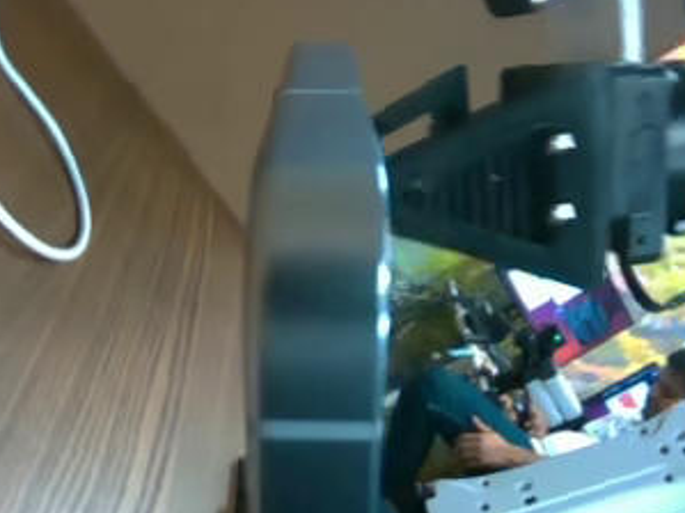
In this photo, of the spot at pixel <179, 159> and the spot at pixel <562, 360>, the one closer to the camera is the spot at pixel <179, 159>.
The estimated distance from the spot at pixel <562, 360> to the spot at pixel <422, 120> is 229 centimeters.
The spot at pixel <150, 431> lies at roughly 55 centimeters from the camera.
The distance separating the spot at pixel <179, 159> and the spot at pixel <468, 33> is roughly 36 centimeters.
